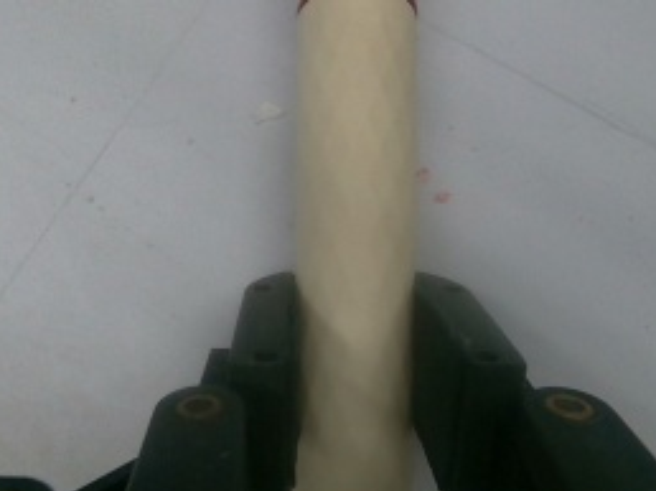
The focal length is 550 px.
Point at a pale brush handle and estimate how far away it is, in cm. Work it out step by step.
Position in the image: (354, 255)
Opposite edges: (305, 304), (411, 306)
Size in pixels = sqrt((411 - 305)^2 + (306 - 304)^2) = 106 px
Real size ≈ 1.7 cm
Distance = focal length * real size / size in pixels = 550 * 1.7 / 106 = 8.8 cm
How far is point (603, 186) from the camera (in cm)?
11.7
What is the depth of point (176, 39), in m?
0.12
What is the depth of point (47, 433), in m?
0.11
